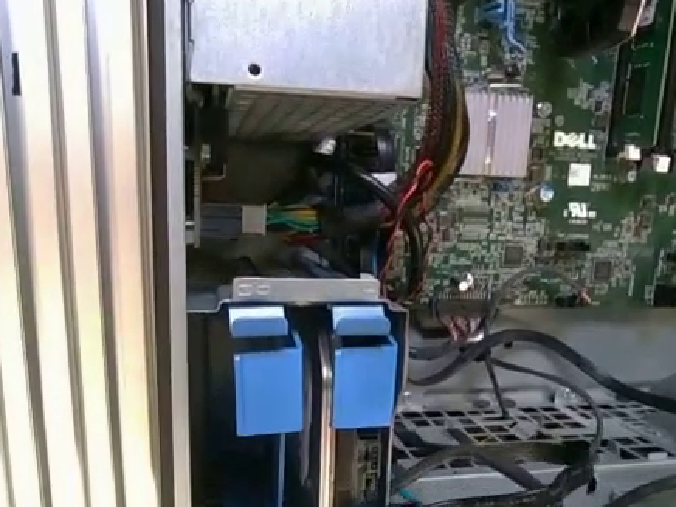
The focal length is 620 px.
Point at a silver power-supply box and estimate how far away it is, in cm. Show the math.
Position in the image: (317, 47)
Endpoints: (188, 51), (424, 51)
Span in the image = 424 - 188 = 236 px
Real span ≈ 6.2 cm
Distance from the camera = focal length × real span / span in the image = 620 × 6.2 / 236 = 16.3 cm
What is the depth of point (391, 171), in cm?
28.0
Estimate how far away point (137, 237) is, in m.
0.32
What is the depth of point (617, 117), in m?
0.34
